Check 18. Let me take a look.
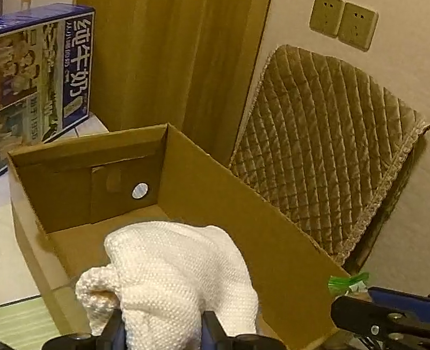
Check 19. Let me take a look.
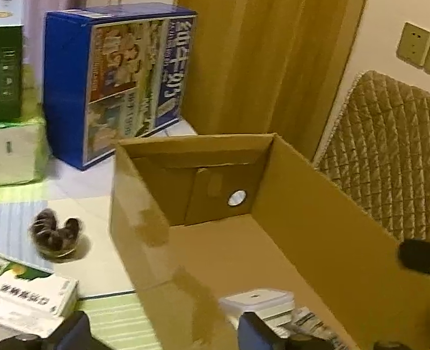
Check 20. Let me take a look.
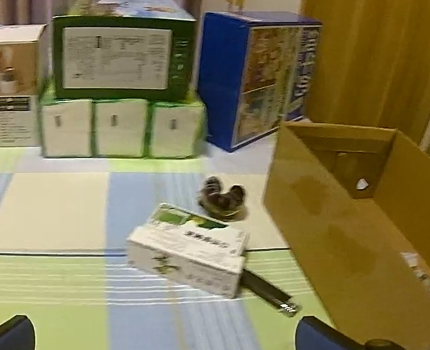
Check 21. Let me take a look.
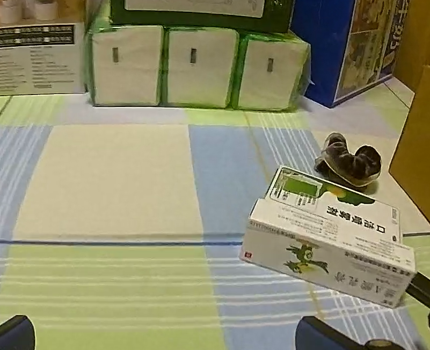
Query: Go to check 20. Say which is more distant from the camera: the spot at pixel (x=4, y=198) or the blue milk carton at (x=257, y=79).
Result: The blue milk carton at (x=257, y=79) is further away.
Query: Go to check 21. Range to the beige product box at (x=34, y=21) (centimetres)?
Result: Maybe 40.5cm.
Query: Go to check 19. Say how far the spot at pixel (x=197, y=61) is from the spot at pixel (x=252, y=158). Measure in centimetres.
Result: Close to 37.4cm.
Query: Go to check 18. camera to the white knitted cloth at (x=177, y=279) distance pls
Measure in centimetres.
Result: Approximately 14.1cm.
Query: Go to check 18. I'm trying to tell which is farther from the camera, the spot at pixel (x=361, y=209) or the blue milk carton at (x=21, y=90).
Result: The spot at pixel (x=361, y=209), it's more distant.
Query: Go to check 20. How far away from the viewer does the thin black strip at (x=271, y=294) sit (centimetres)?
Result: Roughly 42.3cm.
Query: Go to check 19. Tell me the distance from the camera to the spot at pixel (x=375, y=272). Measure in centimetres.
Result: Looks like 39.1cm.
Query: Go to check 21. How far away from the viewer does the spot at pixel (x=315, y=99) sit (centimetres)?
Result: It's about 54.4cm away.
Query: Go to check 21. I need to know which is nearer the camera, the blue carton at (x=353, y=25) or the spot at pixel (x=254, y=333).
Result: The spot at pixel (x=254, y=333) is nearer.
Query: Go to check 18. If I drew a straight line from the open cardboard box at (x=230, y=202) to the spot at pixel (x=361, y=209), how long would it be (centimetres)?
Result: Just about 42.6cm.
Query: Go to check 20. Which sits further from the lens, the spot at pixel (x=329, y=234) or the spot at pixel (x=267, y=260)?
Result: The spot at pixel (x=267, y=260) is further.
